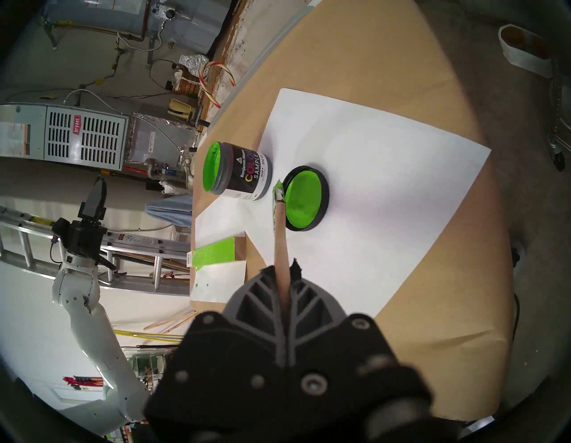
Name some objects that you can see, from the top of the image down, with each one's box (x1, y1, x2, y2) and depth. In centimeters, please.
1. white paper sheet: [196, 89, 490, 316]; 16.4 cm
2. paint sample jar: [203, 142, 272, 200]; 26.8 cm
3. paint sample jar: [283, 166, 329, 231]; 23.9 cm
4. blue cloth: [145, 194, 193, 227]; 134.9 cm
5. white paper sheet: [190, 261, 246, 303]; 41.9 cm

